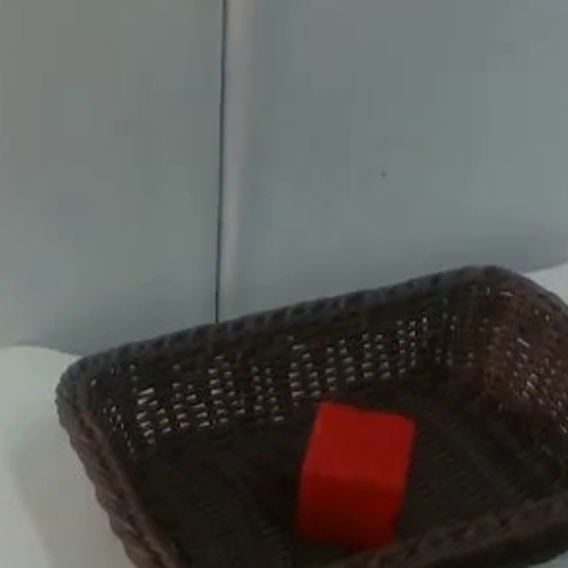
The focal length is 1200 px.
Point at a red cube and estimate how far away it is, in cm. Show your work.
Location: (357, 461)
Opposite edges: (342, 544), (366, 409)
Apparent size = √((366 − 342)² + (544 − 409)²) = 137 px
Physical size ≈ 6.8 cm
Depth = focal length × physical size ÷ apparent size = 1200 × 6.8 ÷ 137 = 59.6 cm
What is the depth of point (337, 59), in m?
0.688
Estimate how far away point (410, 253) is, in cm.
80.9
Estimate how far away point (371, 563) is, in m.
0.520
